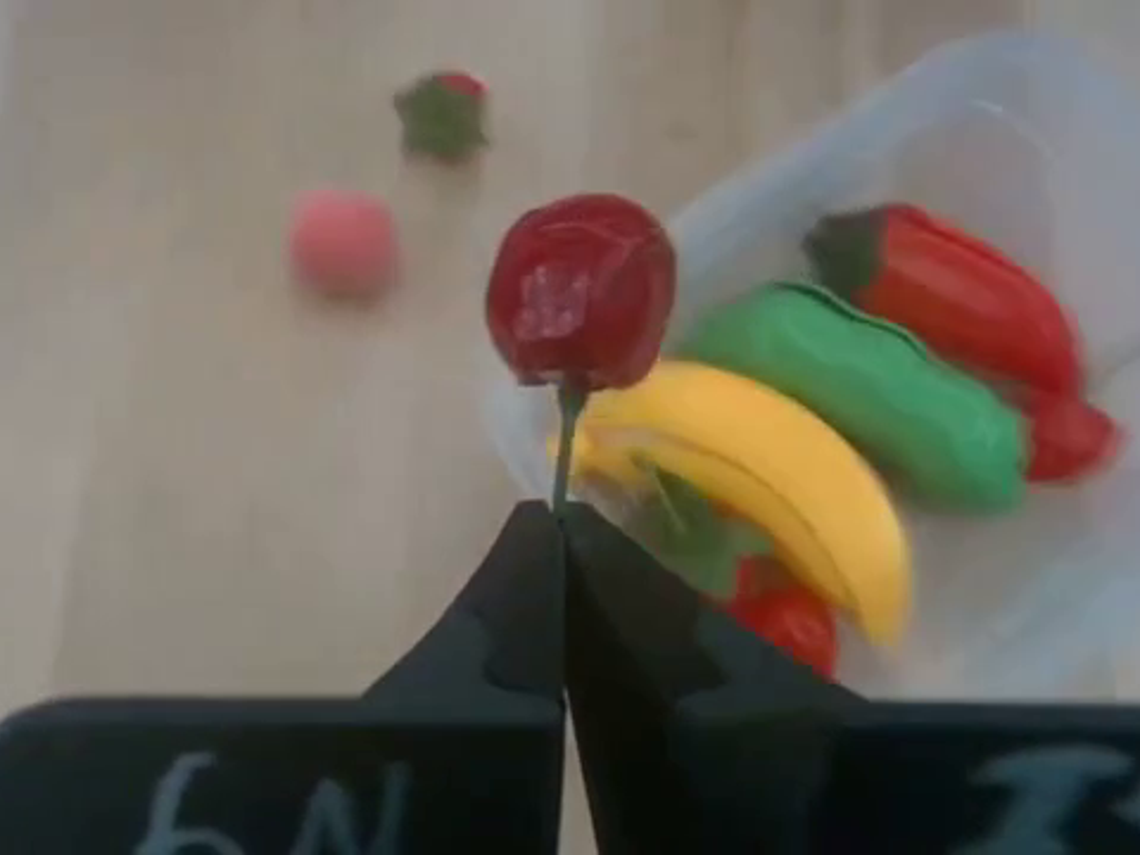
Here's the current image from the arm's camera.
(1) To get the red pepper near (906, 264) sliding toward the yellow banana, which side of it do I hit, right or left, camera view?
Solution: right
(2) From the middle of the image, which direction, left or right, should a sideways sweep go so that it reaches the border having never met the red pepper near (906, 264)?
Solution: left
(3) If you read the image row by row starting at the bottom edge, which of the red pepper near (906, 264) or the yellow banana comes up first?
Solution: the yellow banana
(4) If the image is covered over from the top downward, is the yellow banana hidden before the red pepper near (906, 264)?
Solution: no
